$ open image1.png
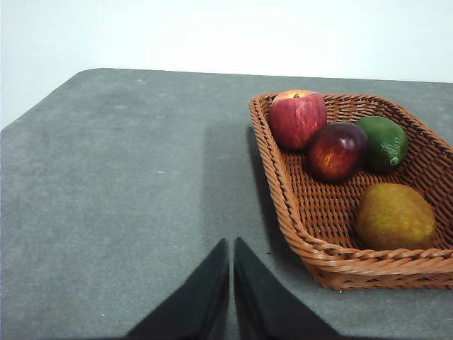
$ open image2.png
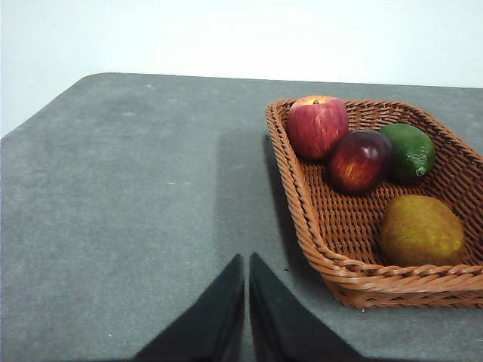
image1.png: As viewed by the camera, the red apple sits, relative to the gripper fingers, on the right.
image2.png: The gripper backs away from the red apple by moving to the left.
